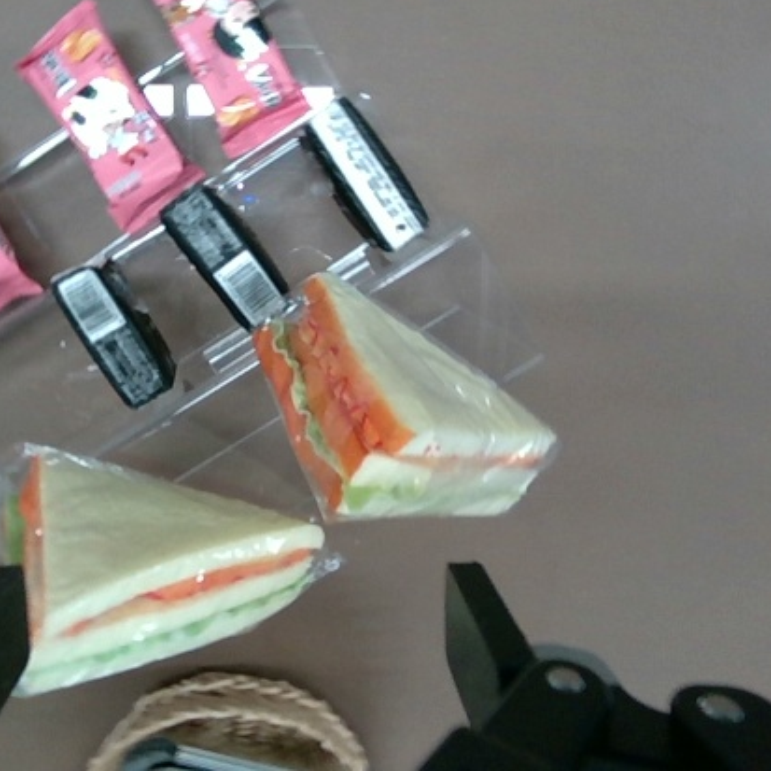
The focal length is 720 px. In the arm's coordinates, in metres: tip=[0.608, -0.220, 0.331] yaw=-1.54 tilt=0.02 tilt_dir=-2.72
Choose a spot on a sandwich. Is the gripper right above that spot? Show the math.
Sandwich: at (402, 430)
Going straight down, the gripper lands at: (271, 328)
Offset right in the picture ~ 0.046 m
Offset up in the picture ~ 0.007 m (as if seen from straight overhead; perspective puts the point's pixel below the landing spot)
Picture right, in the arm's axes = (cos(yaw), sin(yaw)) = (cos(-1.54), sin(-1.54)) = (0.031, -1.000)
Picture up, in the arm's axes = (-sin(yaw), cos(yaw)) = (1.000, 0.031)
Move = offset right * picture right + offset up * picture up = 0.046 * (0.031, -1.000) + 0.007 * (1.000, 0.031) = (0.008, -0.046) m
Goal = tip + move = (0.608, -0.220) + (0.008, -0.046) = (0.616, -0.266) m
Length of the move = sqrt(0.008**2 + (-0.046)**2) = 0.047 m
Lined up (within 0.02 m)? 0.047 >= 0.02, so no
